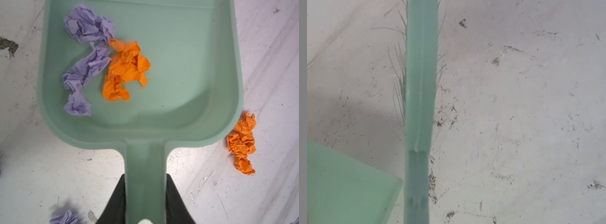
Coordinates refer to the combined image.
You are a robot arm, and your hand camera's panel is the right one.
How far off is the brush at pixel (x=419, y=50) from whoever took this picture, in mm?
100

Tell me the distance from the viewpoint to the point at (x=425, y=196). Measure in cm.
10.4

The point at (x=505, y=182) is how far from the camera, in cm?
32.1

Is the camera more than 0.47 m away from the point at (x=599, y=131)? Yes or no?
no

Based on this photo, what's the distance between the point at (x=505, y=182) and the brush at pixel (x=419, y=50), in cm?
24.4

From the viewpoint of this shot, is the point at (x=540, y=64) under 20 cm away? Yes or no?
no

